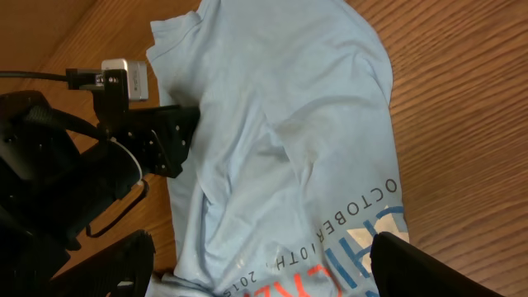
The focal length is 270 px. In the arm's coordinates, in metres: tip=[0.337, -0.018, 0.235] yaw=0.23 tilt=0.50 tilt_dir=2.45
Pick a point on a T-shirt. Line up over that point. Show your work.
T-shirt: at (285, 190)
Spot straight below the gripper: (325, 170)
Offset right in the picture ≈ -0.051 m
Offset up in the picture ≈ -0.029 m
Picture right, in the arm's axes = (cos(yaw), sin(yaw)) = (cos(0.23), sin(0.23)) = (0.974, 0.228)
Picture up, in the arm's axes = (-sin(yaw), cos(yaw)) = (-0.228, 0.974)
Move = offset right * picture right + offset up * picture up = -0.051 * (0.974, 0.228) + (-0.029) * (-0.228, 0.974) = (-0.043, -0.040) m
Goal = tip + move = (0.337, -0.018) + (-0.043, -0.040) = (0.294, -0.058) m
Length of the move = sqrt((-0.043)^2 + (-0.040)^2) = 0.059 m
Lined up already (within 0.02 m)? 0.059 >= 0.02, so no
